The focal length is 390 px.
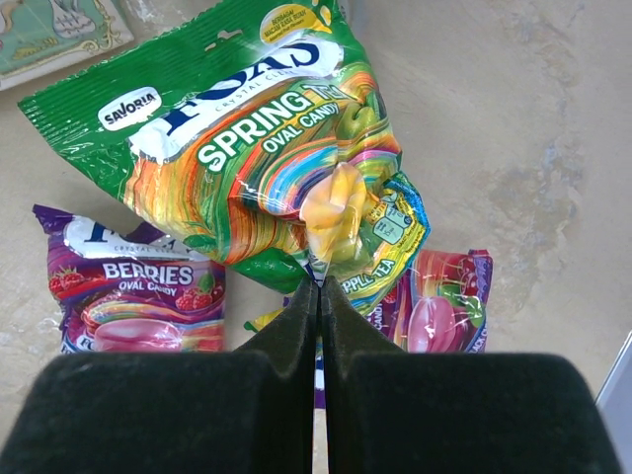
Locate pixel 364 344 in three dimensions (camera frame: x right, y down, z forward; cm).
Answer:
(0.9, 2.2, 8.3)

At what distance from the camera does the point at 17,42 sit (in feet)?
0.756

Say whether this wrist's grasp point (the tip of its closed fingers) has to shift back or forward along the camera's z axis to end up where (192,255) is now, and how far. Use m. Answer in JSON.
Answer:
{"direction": "forward", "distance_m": 0.094}

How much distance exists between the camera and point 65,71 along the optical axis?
0.885 feet

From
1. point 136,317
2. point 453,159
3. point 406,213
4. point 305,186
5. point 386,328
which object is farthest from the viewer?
point 453,159

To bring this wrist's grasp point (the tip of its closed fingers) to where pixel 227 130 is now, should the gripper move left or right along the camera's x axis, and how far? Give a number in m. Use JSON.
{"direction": "left", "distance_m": 0.031}

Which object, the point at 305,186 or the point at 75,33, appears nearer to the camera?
the point at 305,186

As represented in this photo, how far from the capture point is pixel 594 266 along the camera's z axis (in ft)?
1.115

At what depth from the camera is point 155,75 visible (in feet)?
0.469

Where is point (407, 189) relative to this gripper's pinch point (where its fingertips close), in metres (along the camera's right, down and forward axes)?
(0.036, -0.038, 0.011)

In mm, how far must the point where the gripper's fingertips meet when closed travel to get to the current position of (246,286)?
157

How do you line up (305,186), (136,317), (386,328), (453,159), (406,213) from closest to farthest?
1. (305,186)
2. (406,213)
3. (136,317)
4. (386,328)
5. (453,159)

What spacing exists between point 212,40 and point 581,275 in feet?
1.139

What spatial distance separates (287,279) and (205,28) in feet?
0.327

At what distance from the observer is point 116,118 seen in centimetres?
14.0

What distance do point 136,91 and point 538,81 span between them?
1.064 feet

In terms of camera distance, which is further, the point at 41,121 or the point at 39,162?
the point at 39,162

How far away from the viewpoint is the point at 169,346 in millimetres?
247

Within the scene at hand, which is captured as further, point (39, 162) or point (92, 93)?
point (39, 162)

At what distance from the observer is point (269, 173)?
12.6 centimetres

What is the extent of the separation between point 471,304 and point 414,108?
160 millimetres

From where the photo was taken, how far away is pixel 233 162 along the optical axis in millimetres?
126

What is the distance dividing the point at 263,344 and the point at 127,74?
0.379 feet

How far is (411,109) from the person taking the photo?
1.020 ft

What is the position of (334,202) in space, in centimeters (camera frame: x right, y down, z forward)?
(0.4, -1.3, 12.9)

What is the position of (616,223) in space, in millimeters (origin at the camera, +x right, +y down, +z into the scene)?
(263, -17, 342)

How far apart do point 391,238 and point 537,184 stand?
0.239 m
